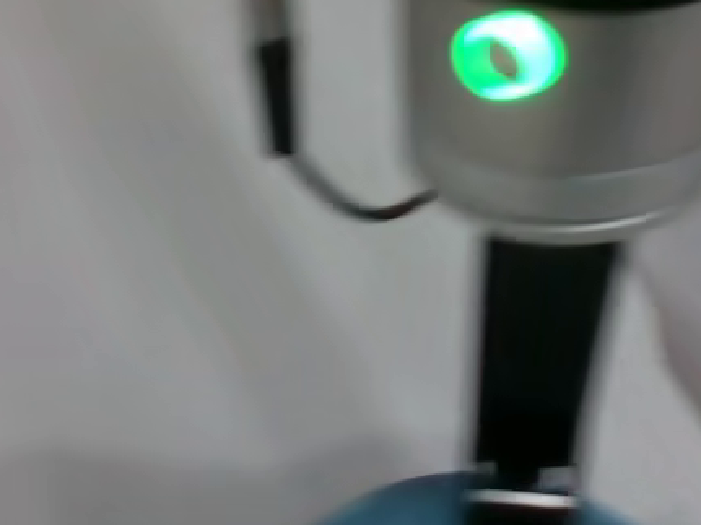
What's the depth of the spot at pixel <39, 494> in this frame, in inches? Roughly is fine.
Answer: about 14 inches
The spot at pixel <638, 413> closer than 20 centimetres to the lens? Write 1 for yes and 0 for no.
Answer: 0
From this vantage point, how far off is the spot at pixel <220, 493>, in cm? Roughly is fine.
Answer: about 38 centimetres
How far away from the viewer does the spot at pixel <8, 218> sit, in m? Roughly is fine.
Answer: about 0.41 metres
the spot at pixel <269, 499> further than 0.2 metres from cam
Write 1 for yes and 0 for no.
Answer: 1
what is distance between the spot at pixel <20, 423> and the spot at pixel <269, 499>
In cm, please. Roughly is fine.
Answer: about 9 centimetres
